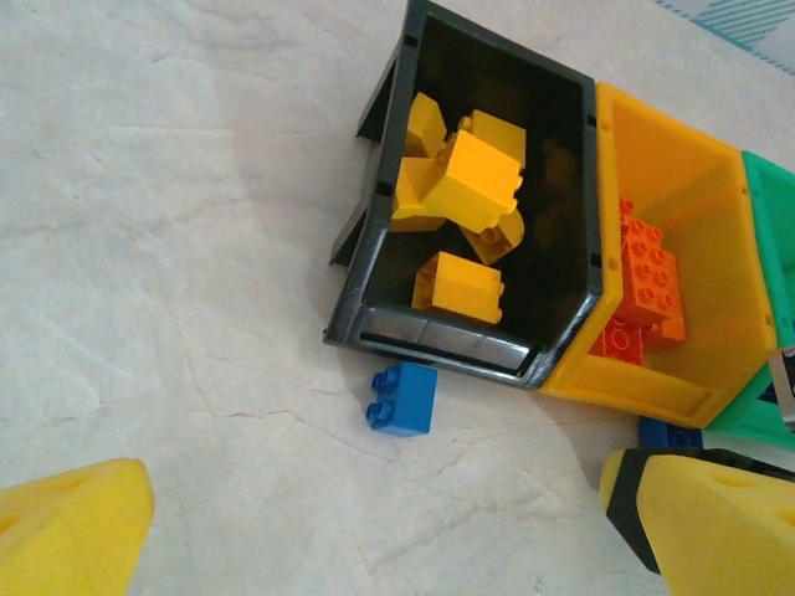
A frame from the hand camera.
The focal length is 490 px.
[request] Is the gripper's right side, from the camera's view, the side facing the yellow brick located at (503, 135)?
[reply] Yes
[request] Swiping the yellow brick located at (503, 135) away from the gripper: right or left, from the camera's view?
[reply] Right
